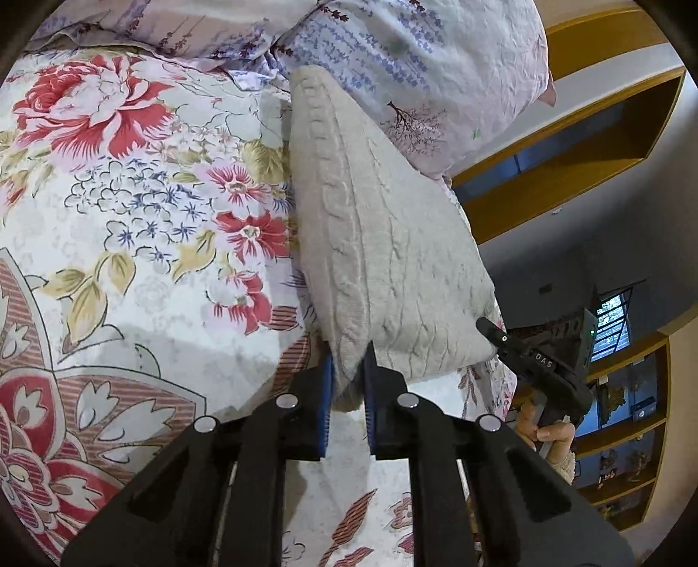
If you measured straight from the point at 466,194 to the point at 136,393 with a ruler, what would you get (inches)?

69.5

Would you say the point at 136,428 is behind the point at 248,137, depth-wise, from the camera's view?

Nope

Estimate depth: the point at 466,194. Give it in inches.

59.2

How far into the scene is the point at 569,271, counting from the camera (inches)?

91.1

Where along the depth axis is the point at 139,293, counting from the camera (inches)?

3.1

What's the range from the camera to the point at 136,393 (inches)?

2.6

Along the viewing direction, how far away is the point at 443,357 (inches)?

7.1

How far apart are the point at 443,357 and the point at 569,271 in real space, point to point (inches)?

129.3

